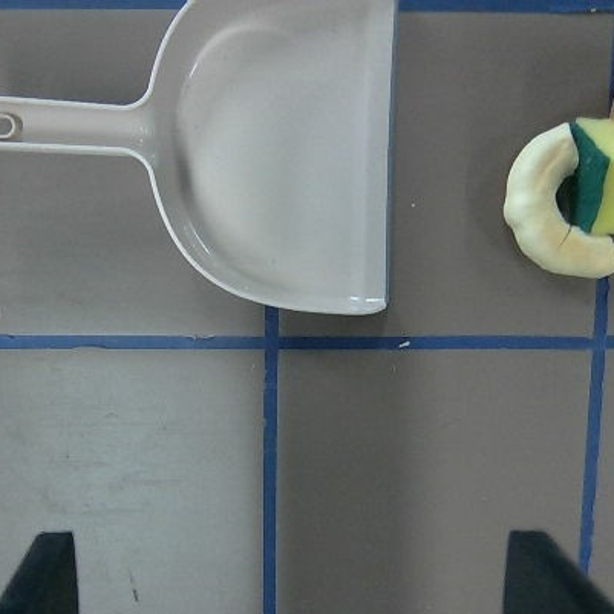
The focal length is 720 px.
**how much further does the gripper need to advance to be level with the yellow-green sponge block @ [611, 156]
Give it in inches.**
12.7 in

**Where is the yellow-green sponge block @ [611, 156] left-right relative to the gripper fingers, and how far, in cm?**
right by 21.4 cm

